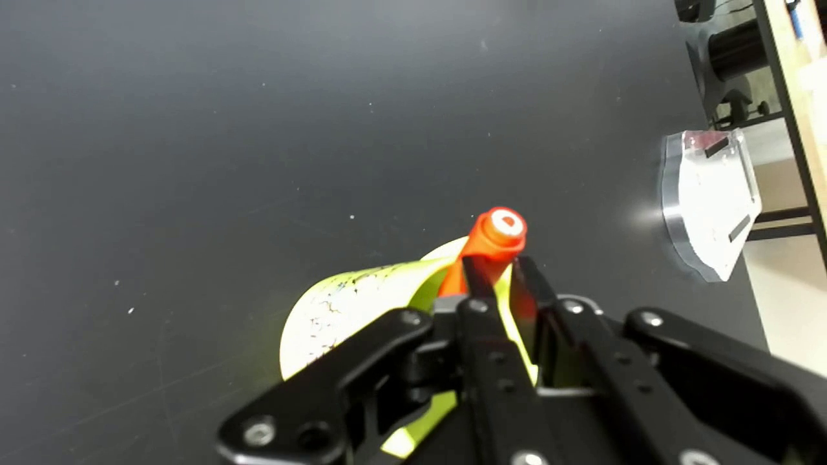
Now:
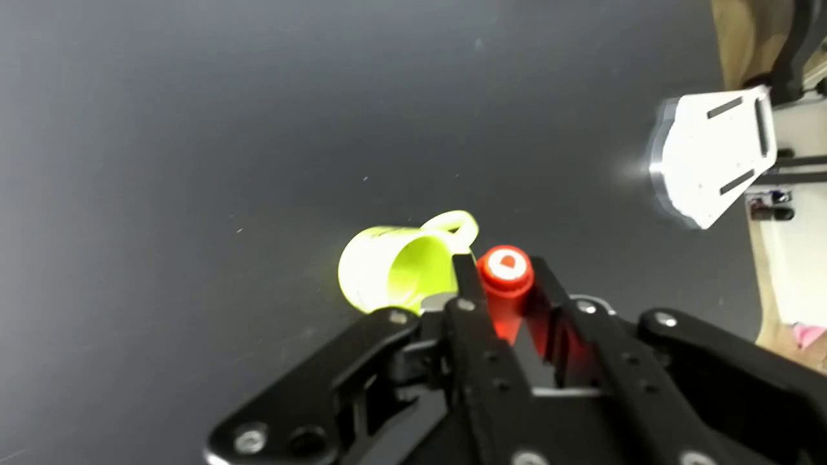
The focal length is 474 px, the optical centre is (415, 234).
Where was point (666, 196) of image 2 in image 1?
[687, 243]
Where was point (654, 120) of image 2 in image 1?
[658, 159]
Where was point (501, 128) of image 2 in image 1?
[516, 155]
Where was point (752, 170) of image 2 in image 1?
[748, 216]
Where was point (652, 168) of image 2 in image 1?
[667, 212]
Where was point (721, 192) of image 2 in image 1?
[730, 239]
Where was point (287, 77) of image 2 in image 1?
[224, 50]
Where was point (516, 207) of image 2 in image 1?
[543, 259]
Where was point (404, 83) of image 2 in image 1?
[396, 82]
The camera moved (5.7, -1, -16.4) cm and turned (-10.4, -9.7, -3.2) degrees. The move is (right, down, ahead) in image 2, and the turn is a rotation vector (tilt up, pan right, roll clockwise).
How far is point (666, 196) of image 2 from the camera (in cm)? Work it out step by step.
In image 1: (687, 243)
Lens distortion: small
Without the rotation = (687, 243) rotated by (10.4, 9.7, 3.2) degrees = (812, 172)
Shift in x = 812 − 666 = 146 px
Pixels from centre = 812 − 415 = 397 px
Depth = (focal length × move right − pixels from centre × move ahead) ÷ shift = (474 × 5.7 − 397 × (-16.4)) ÷ 146 = (2701.8 − (-6510.8)) ÷ 146 = 9212.6 ÷ 146 = 63.1 cm
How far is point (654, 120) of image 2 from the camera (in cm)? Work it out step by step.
In image 1: (658, 159)
Lens distortion: small
Without the rotation = (658, 159) rotated by (10.4, 9.7, 3.2) degrees = (793, 71)
Shift in x = 793 − 654 = 139 px
Pixels from centre = 793 − 415 = 378 px
Depth = (focal length × move right − pixels from centre × move ahead) ÷ shift = (474 × 5.7 − 378 × (-16.4)) ÷ 139 = (2701.8 − (-6199.2)) ÷ 139 = 8901 ÷ 139 = 64.0 cm
